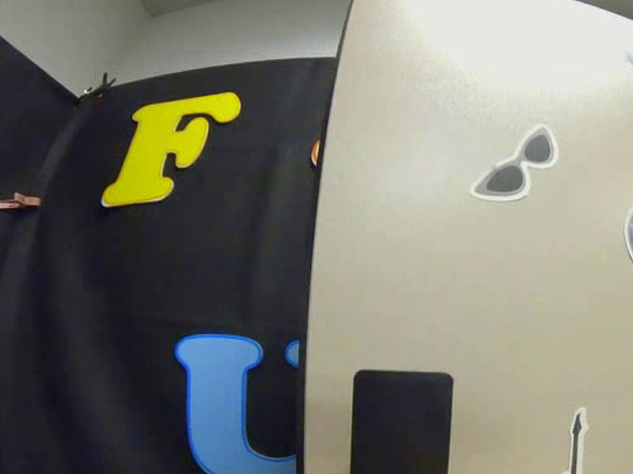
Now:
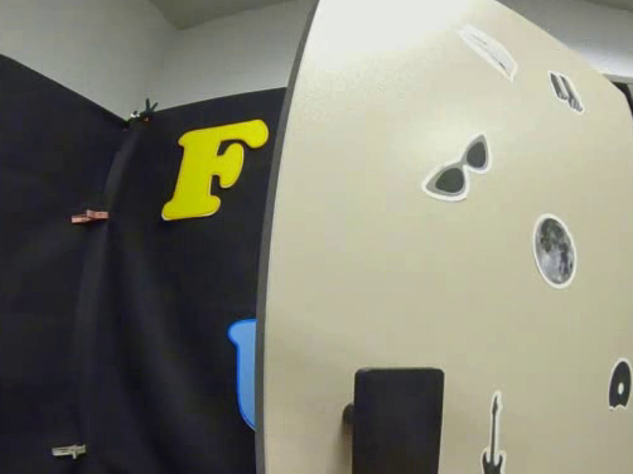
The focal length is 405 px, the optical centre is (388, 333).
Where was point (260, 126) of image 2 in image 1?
[232, 100]
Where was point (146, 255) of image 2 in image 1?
[80, 251]
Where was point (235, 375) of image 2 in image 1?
[185, 403]
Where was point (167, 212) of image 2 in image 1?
[108, 197]
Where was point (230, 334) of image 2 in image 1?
[177, 352]
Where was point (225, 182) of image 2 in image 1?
[181, 161]
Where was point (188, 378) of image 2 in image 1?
[122, 403]
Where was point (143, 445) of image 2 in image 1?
out of view
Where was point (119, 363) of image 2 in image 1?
[44, 382]
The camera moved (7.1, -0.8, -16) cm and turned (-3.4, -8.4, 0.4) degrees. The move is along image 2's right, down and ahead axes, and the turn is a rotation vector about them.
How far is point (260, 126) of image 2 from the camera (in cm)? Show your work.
In image 1: (232, 100)
Lens distortion: too large to triangulate
Estimated depth ≈ 89.3 cm
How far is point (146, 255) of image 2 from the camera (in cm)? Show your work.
In image 1: (80, 251)
Lens distortion: too large to triangulate
Estimated depth ≈ 93.3 cm
